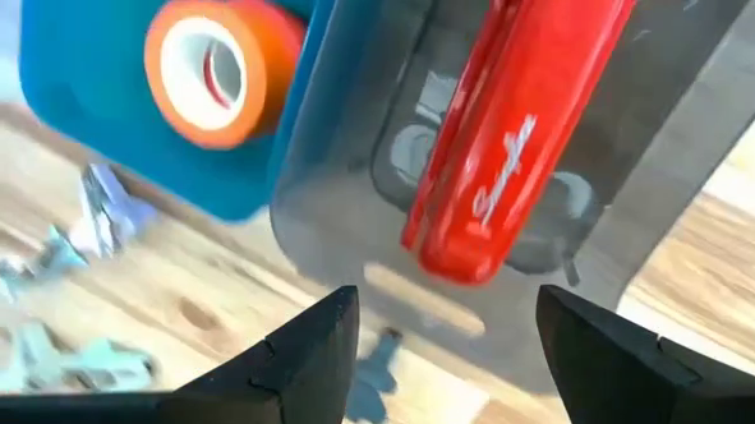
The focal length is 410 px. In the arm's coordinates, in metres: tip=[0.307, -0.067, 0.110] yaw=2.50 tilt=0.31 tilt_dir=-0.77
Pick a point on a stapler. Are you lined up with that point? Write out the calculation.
Stapler: at (518, 141)
Where the gripper would land: (486, 236)
Error right in the picture ≈ 0.009 m
Error up in the picture ≈ 0.036 m
Picture right, in the arm's axes = (cos(yaw), sin(yaw)) = (cos(2.50), sin(2.50)) = (-0.801, 0.598)
Picture up, in the arm's axes = (-sin(yaw), cos(yaw)) = (-0.598, -0.801)
Move = error right × picture right + error up × picture up = 0.009 × (-0.801, 0.598) + 0.036 × (-0.598, -0.801) = (-0.029, -0.023) m
Target = tip + move = (0.307, -0.067) + (-0.029, -0.023) = (0.278, -0.090) m
Distance to move = √((-0.029)² + (-0.023)²) = 0.037 m
Lined up (within 0.02 m)? 0.037 ≥ 0.02, so no
